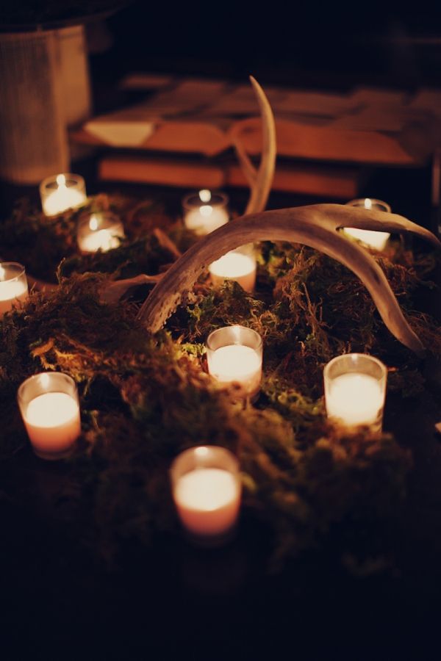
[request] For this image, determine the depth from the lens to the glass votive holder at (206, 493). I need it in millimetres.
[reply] 861 mm
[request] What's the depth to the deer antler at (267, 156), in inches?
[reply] 45.6 in
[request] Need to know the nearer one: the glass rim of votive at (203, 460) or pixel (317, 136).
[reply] the glass rim of votive at (203, 460)
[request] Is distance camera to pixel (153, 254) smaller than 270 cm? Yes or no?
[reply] yes
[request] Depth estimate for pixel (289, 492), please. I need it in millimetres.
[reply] 843 mm
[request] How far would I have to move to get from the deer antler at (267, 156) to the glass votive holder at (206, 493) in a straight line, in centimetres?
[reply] 42.3 cm
